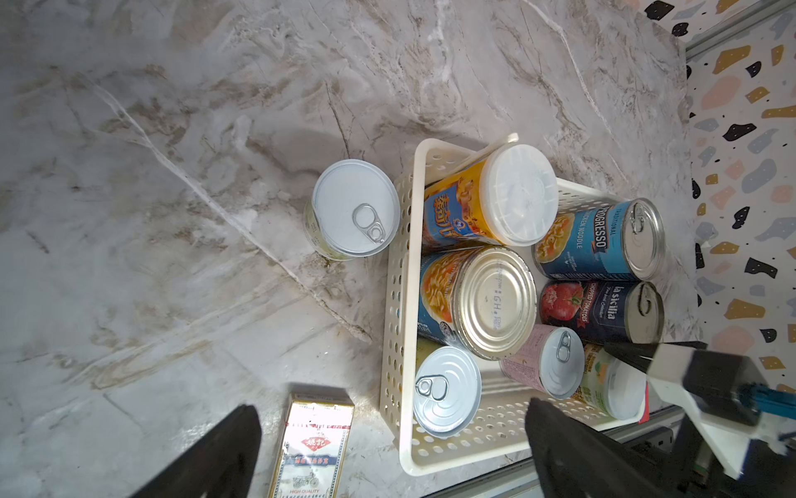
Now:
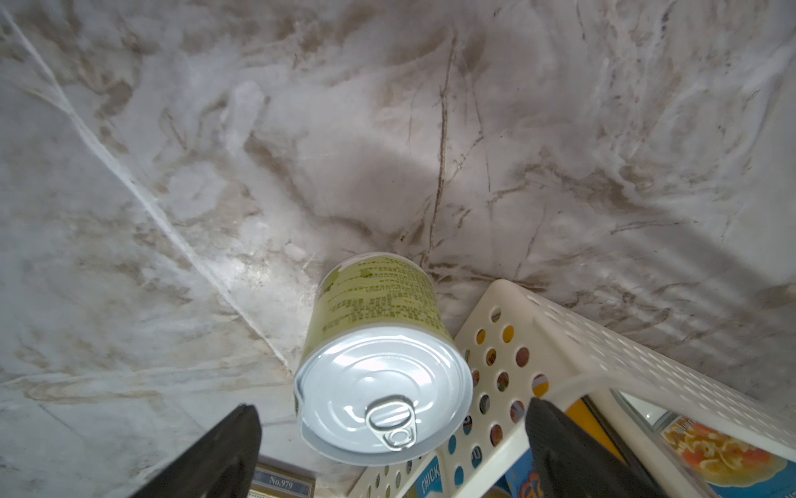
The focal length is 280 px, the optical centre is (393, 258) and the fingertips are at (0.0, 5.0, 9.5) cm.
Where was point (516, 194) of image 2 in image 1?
[381, 138]
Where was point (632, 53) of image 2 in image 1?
[395, 76]
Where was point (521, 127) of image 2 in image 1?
[368, 110]
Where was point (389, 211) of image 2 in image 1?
[326, 160]
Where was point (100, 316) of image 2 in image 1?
[163, 278]
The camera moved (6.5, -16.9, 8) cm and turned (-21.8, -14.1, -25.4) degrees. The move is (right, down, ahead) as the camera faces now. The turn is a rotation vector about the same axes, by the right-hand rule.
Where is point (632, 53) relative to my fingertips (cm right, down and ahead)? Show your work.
Match in image 1: (395, 76)
Lens distortion: small, but non-square pixels can throw off triangulation
Estimated depth ~ 12.4 cm
Right of the camera ~ 10.6 cm
Down from the camera ~ -8.5 cm
From the fingertips = (right, down, depth) - fingertips = (10.6, -8.5, 12.4) - (0.0, 5.0, 9.5) = (10.6, -13.5, 2.9) cm
Between the fingers? no
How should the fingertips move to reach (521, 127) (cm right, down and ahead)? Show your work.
Match in image 1: (368, 110)
Lens distortion: small, but non-square pixels can throw off triangulation
Estimated depth ~ 13.3 cm
Right of the camera ~ 6.1 cm
Down from the camera ~ -5.9 cm
From the fingertips = (right, down, depth) - fingertips = (6.1, -5.9, 13.3) - (0.0, 5.0, 9.5) = (6.1, -10.9, 3.8) cm
Between the fingers? no
